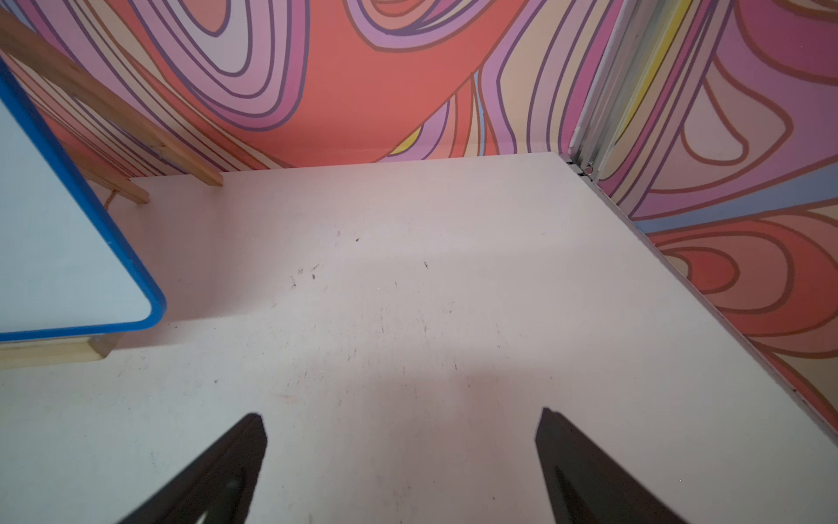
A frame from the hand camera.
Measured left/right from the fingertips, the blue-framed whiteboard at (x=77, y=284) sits 17.4 cm left.
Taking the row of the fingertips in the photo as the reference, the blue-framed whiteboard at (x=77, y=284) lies above it.
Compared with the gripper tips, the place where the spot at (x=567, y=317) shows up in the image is higher.
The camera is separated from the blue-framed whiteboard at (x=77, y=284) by 15.3 cm.
